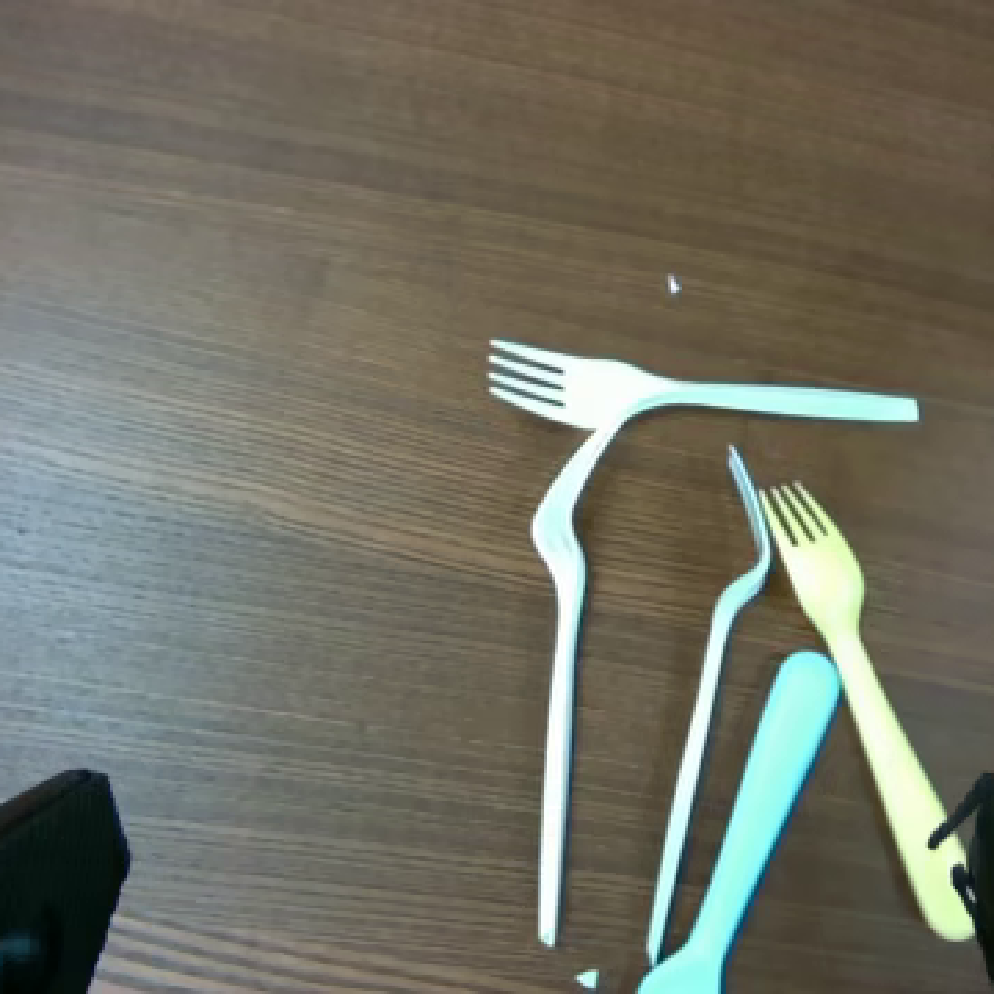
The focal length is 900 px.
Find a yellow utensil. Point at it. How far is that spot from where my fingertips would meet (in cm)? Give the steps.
Where the fingertips would meet: pixel (543, 816), depth: about 9.5 cm
Yellow utensil: pixel (821, 564), depth: about 31.6 cm
Ahead = object depth - fingertip depth = 31.6 - 9.5 = 22.1 cm
Right of the fingertips: about 9.6 cm
Down from the fingertips: about -1.1 cm
Total distance = sqrt(ahead^2 + right^2 + down^2) = sqrt(22.1^2 + 9.6^2 + (-1.1)^2) = 24.1 cm
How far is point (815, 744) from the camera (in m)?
0.302
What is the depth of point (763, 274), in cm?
35.1
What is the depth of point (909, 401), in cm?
34.3
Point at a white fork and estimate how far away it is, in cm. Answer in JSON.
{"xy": [578, 390], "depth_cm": 32.5}
